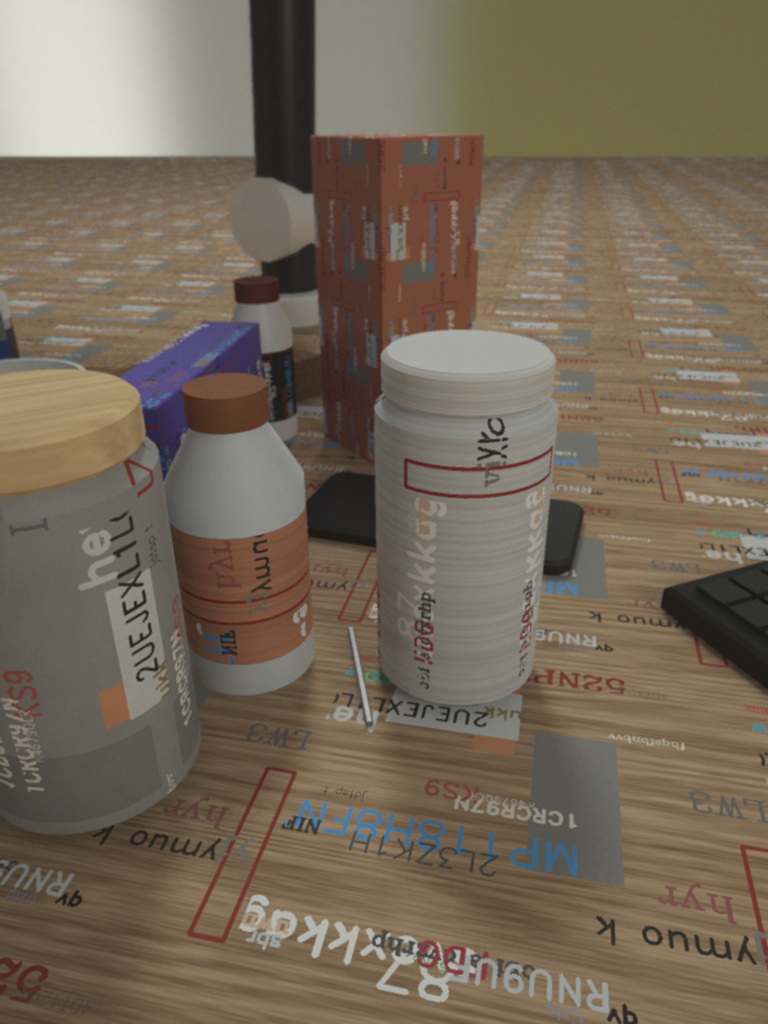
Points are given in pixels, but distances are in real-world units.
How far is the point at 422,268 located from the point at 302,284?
0.406m

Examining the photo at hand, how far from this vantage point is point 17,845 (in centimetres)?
24.6

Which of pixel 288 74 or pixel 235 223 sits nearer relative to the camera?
pixel 288 74

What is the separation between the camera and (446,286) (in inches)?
18.77

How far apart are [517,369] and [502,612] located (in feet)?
0.288

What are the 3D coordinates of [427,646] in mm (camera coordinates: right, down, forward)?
(16, 49, 285)

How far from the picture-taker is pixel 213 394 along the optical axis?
0.884 ft

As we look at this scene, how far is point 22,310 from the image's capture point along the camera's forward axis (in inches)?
36.88

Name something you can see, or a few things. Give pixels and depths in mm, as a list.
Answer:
- bottle (240,540): 278 mm

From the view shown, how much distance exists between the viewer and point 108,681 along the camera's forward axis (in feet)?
0.737

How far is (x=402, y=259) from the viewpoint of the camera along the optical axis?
45.1 cm

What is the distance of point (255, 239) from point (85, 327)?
217mm

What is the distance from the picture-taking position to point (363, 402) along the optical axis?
0.501m

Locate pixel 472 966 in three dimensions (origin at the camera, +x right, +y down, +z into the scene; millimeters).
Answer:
(24, 123, 210)

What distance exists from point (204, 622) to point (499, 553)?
0.381 feet

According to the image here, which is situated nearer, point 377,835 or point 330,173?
point 377,835

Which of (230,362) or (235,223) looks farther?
(235,223)

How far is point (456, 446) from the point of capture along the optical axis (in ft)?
0.810
